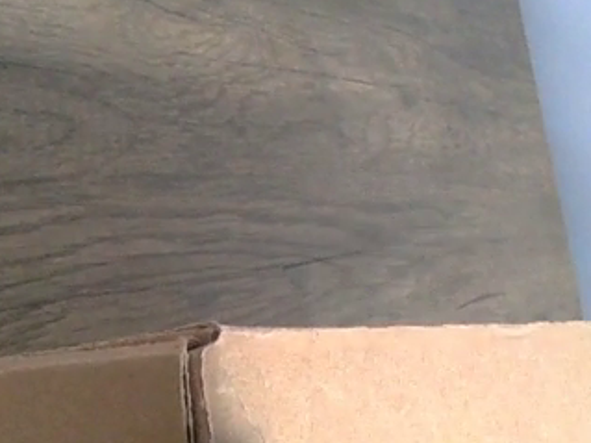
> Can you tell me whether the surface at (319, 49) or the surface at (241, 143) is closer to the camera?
surface at (241, 143)
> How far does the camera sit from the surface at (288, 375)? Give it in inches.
4.3
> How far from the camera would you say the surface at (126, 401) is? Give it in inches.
3.8
